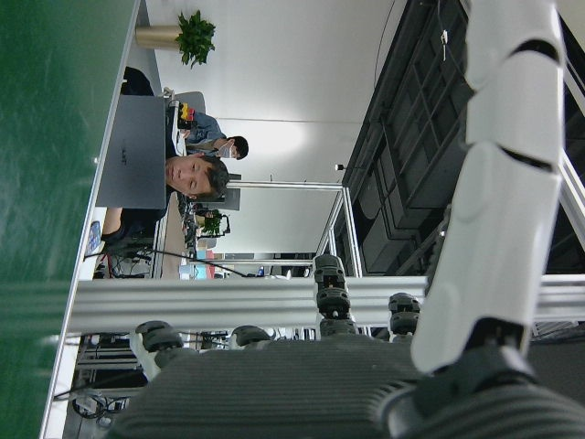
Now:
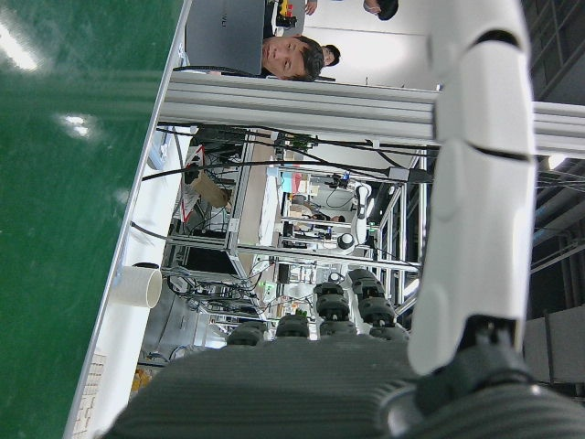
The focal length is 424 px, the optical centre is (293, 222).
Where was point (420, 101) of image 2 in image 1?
hidden
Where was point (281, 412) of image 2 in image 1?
on the gripper
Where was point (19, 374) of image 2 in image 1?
out of view
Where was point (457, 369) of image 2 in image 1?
on the gripper
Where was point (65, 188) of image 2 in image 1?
out of view
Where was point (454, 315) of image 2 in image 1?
on the gripper
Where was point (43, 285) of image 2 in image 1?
out of view
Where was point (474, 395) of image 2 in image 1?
on the gripper
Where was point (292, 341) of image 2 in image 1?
on the gripper
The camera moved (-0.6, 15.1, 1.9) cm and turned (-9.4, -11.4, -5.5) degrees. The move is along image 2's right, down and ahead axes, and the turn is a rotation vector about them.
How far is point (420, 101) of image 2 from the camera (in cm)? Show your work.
Match in image 1: hidden, so can't triangulate
Depth by eye: about 50.6 cm
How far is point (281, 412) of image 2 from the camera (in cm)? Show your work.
Match in image 1: it moves with the camera, so can't triangulate
Depth by eye: about 7.6 cm
